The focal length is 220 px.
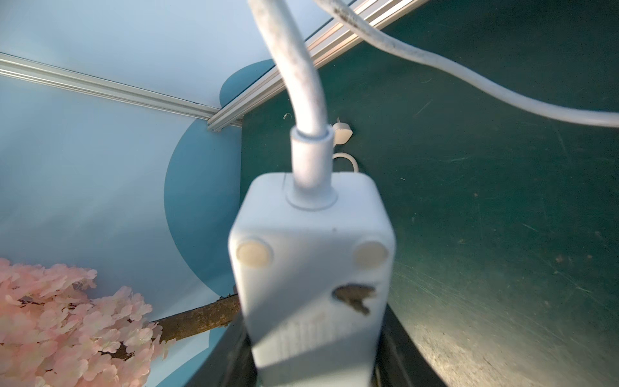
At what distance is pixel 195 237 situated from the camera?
664mm

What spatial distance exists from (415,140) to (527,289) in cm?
18.0

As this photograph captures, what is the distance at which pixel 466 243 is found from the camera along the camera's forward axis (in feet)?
0.79

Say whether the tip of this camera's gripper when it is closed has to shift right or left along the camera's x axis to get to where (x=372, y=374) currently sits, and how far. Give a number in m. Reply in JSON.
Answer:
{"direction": "right", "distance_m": 0.022}

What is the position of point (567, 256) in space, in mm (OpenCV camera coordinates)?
(223, 60, 187)

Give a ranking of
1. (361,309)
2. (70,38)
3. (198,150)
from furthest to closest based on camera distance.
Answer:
(198,150), (70,38), (361,309)

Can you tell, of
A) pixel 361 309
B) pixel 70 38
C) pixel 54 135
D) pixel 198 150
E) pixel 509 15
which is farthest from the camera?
pixel 198 150

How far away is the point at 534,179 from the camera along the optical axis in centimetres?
20.3

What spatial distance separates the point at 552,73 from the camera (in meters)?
0.20

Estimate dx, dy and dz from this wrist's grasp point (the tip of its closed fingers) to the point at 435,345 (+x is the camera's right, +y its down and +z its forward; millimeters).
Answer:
(151, 132, 165)

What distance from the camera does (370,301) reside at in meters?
0.06

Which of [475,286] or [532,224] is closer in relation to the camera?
[532,224]

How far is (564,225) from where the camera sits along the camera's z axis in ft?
0.62

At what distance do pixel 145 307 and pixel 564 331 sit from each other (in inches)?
26.82

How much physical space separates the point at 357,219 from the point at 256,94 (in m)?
0.46

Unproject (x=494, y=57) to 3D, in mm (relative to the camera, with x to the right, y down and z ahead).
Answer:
(196, -123, 229)

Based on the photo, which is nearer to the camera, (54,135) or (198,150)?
(54,135)

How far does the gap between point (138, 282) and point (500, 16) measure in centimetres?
84.8

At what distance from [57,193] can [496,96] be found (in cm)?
82.1

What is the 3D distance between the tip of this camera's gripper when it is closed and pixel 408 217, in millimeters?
235

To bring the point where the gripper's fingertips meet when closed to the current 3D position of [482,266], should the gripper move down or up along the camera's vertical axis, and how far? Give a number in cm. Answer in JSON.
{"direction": "down", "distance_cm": 3.2}

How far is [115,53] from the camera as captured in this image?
43.1 cm

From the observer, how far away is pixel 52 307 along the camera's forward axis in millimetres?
414

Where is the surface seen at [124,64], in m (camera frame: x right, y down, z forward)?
(-0.397, -0.237, 0.464)

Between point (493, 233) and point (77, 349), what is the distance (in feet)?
2.11

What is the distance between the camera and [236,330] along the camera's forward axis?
72 mm

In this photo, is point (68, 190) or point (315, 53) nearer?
point (315, 53)
